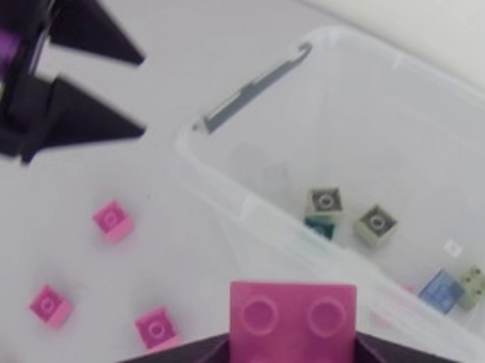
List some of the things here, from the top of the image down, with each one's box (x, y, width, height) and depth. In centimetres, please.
- olive green toy brick: [305, 189, 37, 33], 39.8 cm
- olive green toy brick: [353, 205, 45, 42], 39.3 cm
- blue toy brick: [419, 270, 45, 45], 36.0 cm

